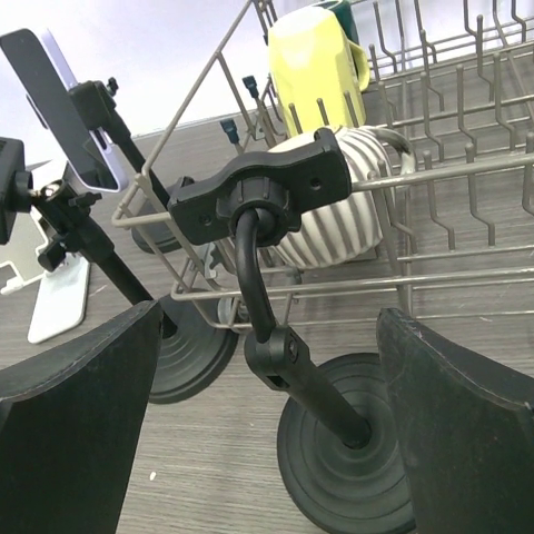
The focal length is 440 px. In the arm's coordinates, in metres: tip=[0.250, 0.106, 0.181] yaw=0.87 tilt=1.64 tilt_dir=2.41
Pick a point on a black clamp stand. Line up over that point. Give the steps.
Black clamp stand: at (338, 455)
Going straight down, the gripper lands at: (287, 350)
Offset right in the picture ≈ -0.014 m (as if seen from straight overhead; perspective puts the point's pixel right of the landing spot)
Offset up in the picture ≈ 0.010 m (as if seen from straight overhead; perspective puts the point's pixel below the landing spot)
Picture right, in the arm's axes = (cos(yaw), sin(yaw)) = (cos(0.87), sin(0.87)) = (0.645, 0.764)
Picture up, in the arm's axes = (-sin(yaw), cos(yaw)) = (-0.764, 0.645)
Move = offset right · picture right + offset up · picture up = -0.014 · (0.645, 0.764) + 0.010 · (-0.764, 0.645) = (-0.017, -0.004) m
New position = tip + move = (0.250, 0.106) + (-0.017, -0.004) = (0.233, 0.102) m
Distance to move = √((-0.017)² + (-0.004)²) = 0.017 m
Lined up already (within 0.02 m)? 0.017 < 0.02, so yes
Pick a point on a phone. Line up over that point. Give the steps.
Phone: at (35, 56)
Going straight down, the gripper lands at: (287, 350)
Offset right in the picture ≈ -0.179 m
Offset up in the picture ≈ 0.269 m
Picture right, in the arm's axes = (cos(yaw), sin(yaw)) = (cos(0.87), sin(0.87)) = (0.645, 0.764)
Picture up, in the arm's axes = (-sin(yaw), cos(yaw)) = (-0.764, 0.645)
Move = offset right · picture right + offset up · picture up = -0.179 · (0.645, 0.764) + 0.269 · (-0.764, 0.645) = (-0.321, 0.037) m
New position = tip + move = (0.250, 0.106) + (-0.321, 0.037) = (-0.071, 0.143) m
Distance to move = √((-0.321)² + 0.037²) = 0.323 m
Lined up already (within 0.02 m)? 0.323 ≥ 0.02, so no
